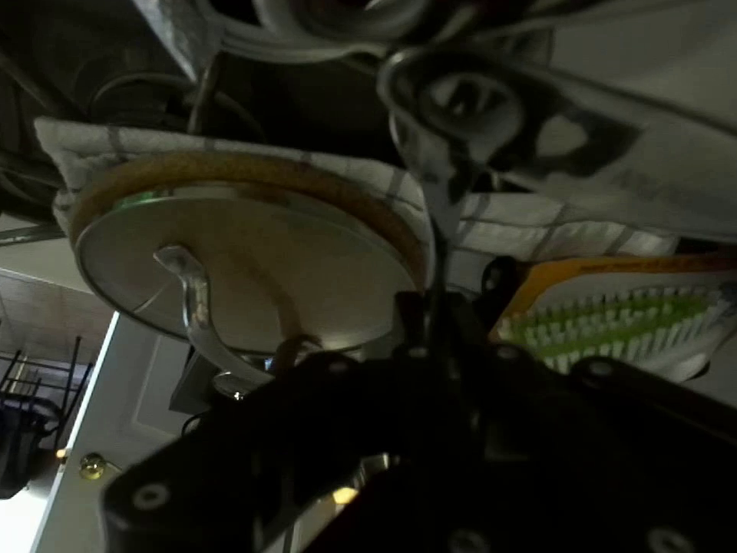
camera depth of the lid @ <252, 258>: 246 mm
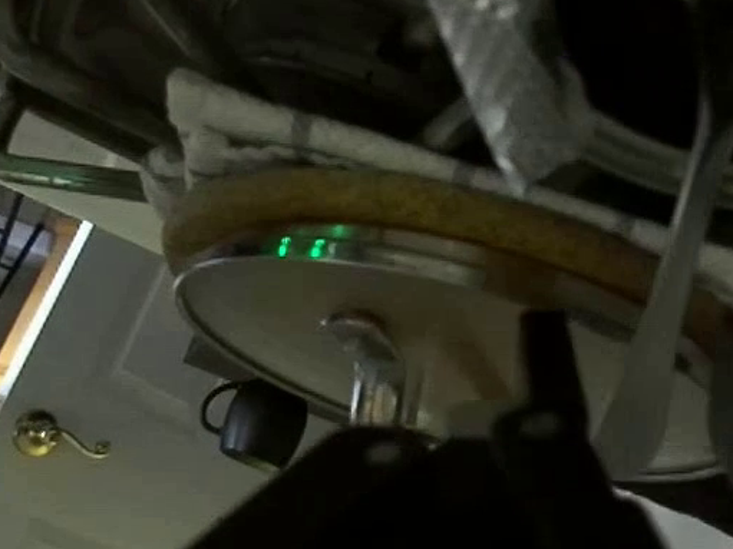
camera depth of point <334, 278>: 249 mm
